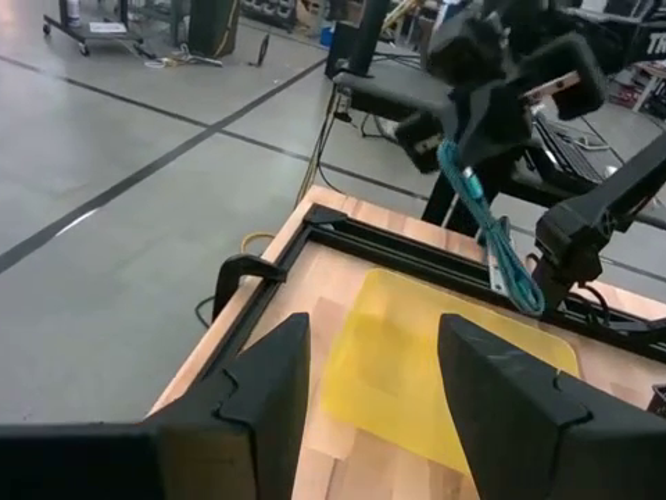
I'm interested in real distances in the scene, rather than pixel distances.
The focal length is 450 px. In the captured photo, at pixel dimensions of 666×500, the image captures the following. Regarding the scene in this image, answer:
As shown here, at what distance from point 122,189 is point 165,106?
3.940ft

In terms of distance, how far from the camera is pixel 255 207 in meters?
2.412

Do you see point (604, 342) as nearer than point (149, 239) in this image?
Yes

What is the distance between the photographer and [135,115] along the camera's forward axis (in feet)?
9.890

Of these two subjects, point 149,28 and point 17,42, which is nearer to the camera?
point 17,42

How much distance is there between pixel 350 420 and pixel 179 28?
461.1 cm

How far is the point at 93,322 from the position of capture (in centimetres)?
157.5

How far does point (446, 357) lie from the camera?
3.93 inches

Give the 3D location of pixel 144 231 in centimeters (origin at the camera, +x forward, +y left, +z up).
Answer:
(205.0, 85.8, 8.5)

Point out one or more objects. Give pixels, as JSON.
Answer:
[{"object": "long remainder", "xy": [497, 238]}]

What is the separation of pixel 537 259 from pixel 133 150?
251.3 cm

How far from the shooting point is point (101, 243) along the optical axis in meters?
1.920

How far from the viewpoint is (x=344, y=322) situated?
552mm

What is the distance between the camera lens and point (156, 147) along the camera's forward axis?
2.718 meters

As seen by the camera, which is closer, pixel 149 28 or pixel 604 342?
pixel 604 342

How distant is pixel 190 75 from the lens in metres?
3.847

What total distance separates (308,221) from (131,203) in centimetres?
178.7

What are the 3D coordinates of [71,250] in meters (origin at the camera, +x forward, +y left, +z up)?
(1.851, 1.082, -0.003)
